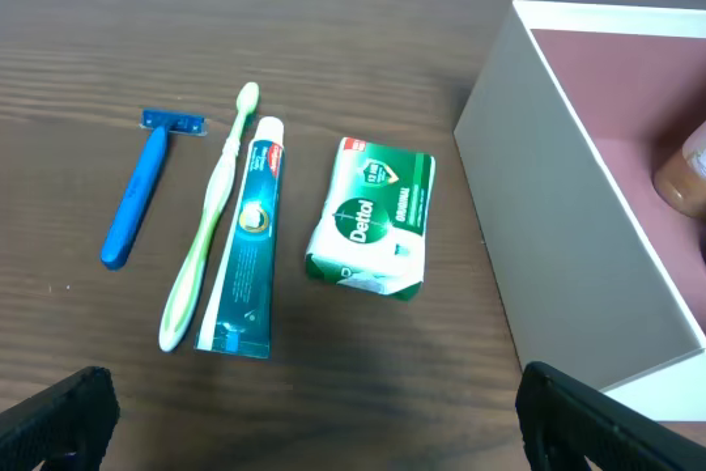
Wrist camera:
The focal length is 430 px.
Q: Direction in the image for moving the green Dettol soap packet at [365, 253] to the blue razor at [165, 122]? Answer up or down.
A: up
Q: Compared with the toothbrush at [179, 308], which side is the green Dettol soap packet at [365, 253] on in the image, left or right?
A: right
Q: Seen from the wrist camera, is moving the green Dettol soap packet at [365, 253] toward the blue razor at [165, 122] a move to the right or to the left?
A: left
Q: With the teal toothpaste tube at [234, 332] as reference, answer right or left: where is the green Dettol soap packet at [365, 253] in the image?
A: right
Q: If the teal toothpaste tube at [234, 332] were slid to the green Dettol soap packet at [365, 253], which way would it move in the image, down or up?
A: up
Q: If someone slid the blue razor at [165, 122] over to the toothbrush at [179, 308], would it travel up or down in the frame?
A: down
